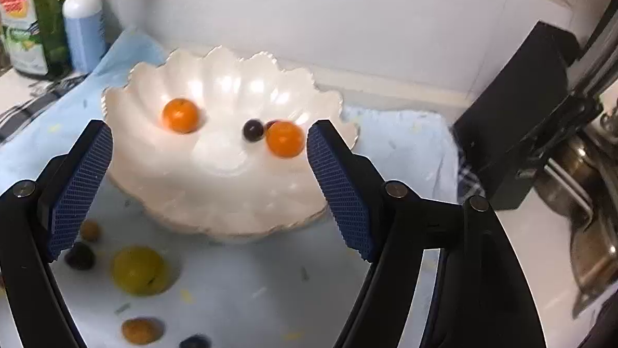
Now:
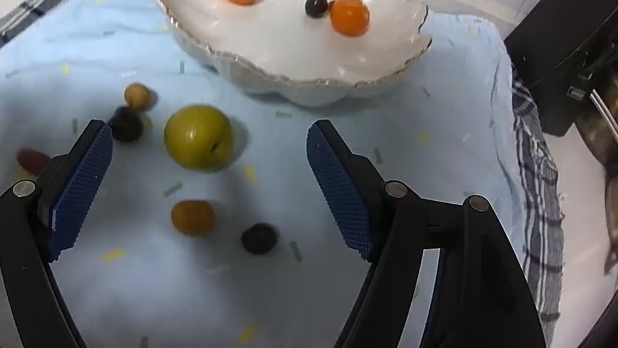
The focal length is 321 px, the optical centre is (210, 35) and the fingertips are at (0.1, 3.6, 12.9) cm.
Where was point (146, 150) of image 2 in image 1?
[98, 276]
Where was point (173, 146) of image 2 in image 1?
[119, 278]
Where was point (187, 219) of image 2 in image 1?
[133, 334]
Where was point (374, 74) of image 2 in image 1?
[303, 202]
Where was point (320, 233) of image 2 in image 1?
[252, 334]
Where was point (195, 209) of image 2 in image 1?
[139, 326]
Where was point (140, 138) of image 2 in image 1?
[93, 266]
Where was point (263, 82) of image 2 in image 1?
[189, 231]
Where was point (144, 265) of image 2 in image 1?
out of view
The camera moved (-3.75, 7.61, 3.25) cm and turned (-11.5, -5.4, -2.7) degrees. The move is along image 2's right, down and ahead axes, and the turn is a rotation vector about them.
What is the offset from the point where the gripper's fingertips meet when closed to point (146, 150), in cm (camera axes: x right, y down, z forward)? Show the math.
Match in image 1: (98, 276)
Lens distortion: too large to triangulate
Depth by eye: about 22.8 cm
Right of the camera: about -4.8 cm
Down from the camera: about 8.6 cm
From the fingertips = (right, down, depth) - fingertips = (-4.8, 8.6, 22.8) - (0.1, 3.6, 12.9) = (-4.9, 5.0, 9.9) cm
Between the fingers? no
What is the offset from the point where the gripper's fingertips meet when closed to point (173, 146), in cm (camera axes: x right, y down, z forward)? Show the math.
Match in image 1: (119, 278)
Lens distortion: too large to triangulate
Depth by eye: about 20.2 cm
Right of the camera: about -2.4 cm
Down from the camera: about 7.4 cm
From the fingertips = (right, down, depth) - fingertips = (-2.4, 7.4, 20.2) - (0.1, 3.6, 12.9) = (-2.5, 3.8, 7.3) cm
Between the fingers? no
